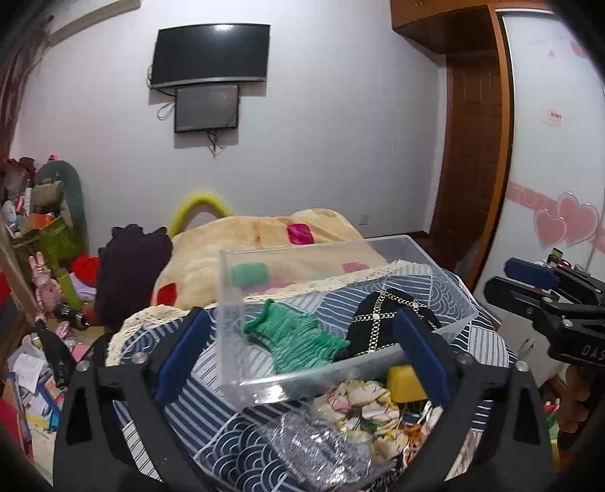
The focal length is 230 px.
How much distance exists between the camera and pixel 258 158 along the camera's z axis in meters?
1.431

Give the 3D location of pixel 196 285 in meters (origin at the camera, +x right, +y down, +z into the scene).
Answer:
(-0.259, 0.098, 0.521)

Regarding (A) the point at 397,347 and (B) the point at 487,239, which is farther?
(B) the point at 487,239

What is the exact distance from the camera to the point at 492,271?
104.5cm

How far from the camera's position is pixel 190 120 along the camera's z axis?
110.3 cm

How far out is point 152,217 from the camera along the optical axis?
4.319ft

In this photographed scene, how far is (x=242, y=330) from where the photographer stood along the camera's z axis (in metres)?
0.251

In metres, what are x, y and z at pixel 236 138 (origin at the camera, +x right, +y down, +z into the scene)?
(-0.418, -0.671, 1.322)

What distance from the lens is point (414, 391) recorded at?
0.164m

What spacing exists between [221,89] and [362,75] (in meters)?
1.052

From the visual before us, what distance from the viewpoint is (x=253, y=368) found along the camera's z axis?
0.216 m

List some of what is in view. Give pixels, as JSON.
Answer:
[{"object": "clear plastic bin", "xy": [450, 295]}]

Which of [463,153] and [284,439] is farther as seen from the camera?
[463,153]

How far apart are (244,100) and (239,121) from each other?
140 mm

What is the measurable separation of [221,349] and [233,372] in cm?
2.1

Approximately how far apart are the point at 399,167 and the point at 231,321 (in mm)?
2038

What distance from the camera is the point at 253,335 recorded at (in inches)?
9.67

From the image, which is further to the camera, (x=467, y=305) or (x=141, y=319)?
(x=141, y=319)
